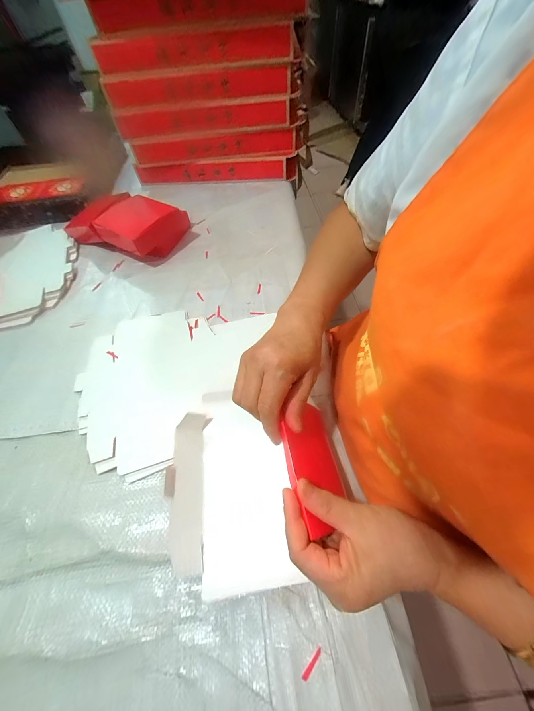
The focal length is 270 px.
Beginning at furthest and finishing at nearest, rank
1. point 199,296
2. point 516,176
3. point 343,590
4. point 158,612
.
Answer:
point 199,296, point 158,612, point 343,590, point 516,176

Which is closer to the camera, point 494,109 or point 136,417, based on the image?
point 494,109

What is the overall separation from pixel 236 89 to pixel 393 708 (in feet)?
3.451

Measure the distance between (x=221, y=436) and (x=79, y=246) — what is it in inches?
22.45

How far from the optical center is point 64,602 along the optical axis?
0.930 feet

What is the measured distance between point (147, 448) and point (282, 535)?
0.666 feet

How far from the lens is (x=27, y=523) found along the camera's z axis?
0.323 m

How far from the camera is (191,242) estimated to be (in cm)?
63.4

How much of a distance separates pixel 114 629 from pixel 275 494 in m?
0.204

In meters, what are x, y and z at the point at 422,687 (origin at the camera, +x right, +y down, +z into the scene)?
(0.140, 0.299, 0.245)

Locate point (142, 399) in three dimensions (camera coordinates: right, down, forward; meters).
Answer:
(-0.184, 0.064, 0.400)

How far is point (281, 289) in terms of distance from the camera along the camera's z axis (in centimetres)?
53.3

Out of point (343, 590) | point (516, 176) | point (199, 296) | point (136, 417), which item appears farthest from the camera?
point (199, 296)

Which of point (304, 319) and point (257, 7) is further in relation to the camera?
point (257, 7)

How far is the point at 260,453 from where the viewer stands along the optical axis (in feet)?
1.222

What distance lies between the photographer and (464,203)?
15.9 centimetres

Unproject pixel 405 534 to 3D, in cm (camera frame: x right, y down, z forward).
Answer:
(10.7, 13.9, 21.0)

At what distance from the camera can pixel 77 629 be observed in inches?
10.76

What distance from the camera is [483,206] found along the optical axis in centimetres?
14.6

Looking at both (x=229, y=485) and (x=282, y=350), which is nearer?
(x=282, y=350)

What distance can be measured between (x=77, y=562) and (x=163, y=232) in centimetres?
55.9

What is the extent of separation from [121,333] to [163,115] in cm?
53.1

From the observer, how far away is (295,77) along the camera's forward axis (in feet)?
2.149
